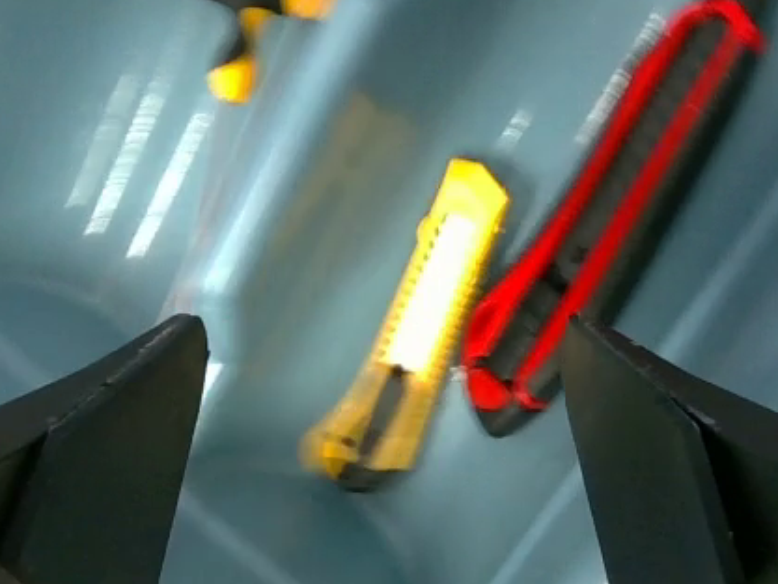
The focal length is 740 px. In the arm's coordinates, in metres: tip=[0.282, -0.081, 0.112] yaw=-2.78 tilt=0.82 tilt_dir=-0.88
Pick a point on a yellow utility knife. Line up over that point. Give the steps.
Yellow utility knife: pixel (413, 316)
Going straight down, the gripper lands at: (482, 269)
Offset right in the picture ≈ -0.023 m
Offset up in the picture ≈ -0.017 m
Picture right, in the arm's axes = (cos(yaw), sin(yaw)) = (cos(-2.78), sin(-2.78)) = (-0.935, -0.354)
Picture up, in the arm's axes = (-sin(yaw), cos(yaw)) = (0.354, -0.935)
Move = offset right · picture right + offset up · picture up = -0.023 · (-0.935, -0.354) + (-0.017) · (0.354, -0.935) = (0.015, 0.024) m
Target = tip + move = (0.282, -0.081) + (0.015, 0.024) = (0.297, -0.057) m
Length of the move = √(0.015² + 0.024²) = 0.028 m
Lined up to begin with (within 0.02 m)? 0.028 ≥ 0.02, so no
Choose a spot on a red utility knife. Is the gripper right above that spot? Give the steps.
Red utility knife: pixel (609, 215)
Going straight down, the gripper lands at: (482, 269)
Offset right in the picture ≈ 0.040 m
Offset up in the picture ≈ 0.019 m
Picture right, in the arm's axes = (cos(yaw), sin(yaw)) = (cos(-2.78), sin(-2.78)) = (-0.935, -0.354)
Picture up, in the arm's axes = (-sin(yaw), cos(yaw)) = (0.354, -0.935)
Move = offset right · picture right + offset up · picture up = 0.040 · (-0.935, -0.354) + 0.019 · (0.354, -0.935) = (-0.031, -0.032) m
Target = tip + move = (0.282, -0.081) + (-0.031, -0.032) = (0.251, -0.113) m
Length of the move = √((-0.031)² + (-0.032)²) = 0.045 m
Lined up (within 0.02 m)? 0.045 ≥ 0.02, so no
